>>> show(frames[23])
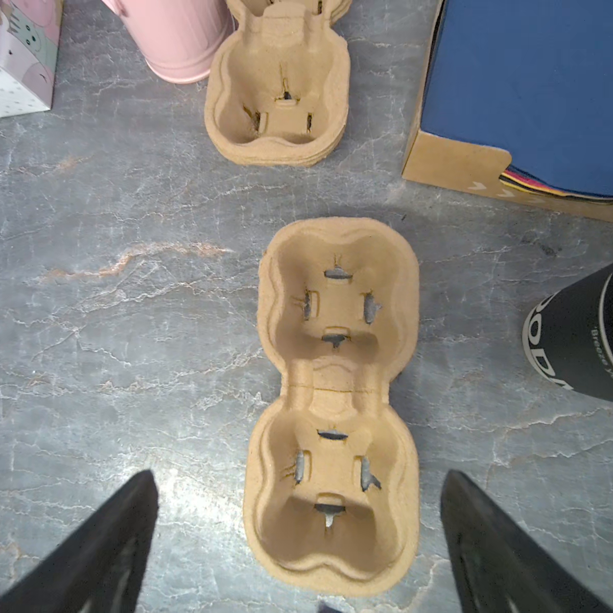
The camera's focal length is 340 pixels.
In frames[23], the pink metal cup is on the left.
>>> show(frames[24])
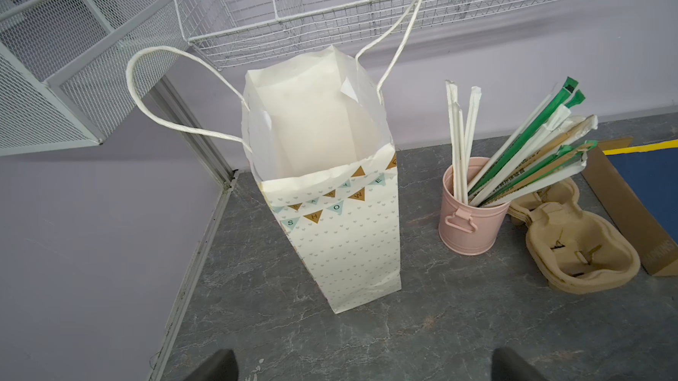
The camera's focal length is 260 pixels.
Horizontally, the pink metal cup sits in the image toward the right.
